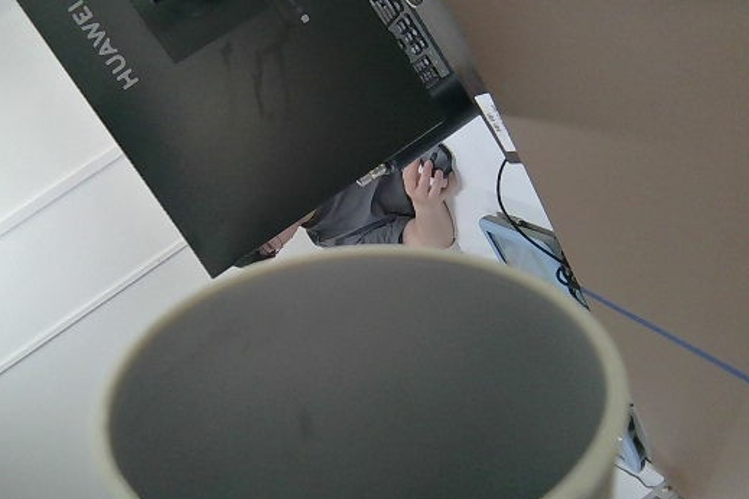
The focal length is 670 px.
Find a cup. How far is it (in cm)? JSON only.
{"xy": [358, 416], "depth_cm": 14.9}
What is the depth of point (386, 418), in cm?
14.8
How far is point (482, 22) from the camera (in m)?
0.61
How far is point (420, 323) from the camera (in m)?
0.14
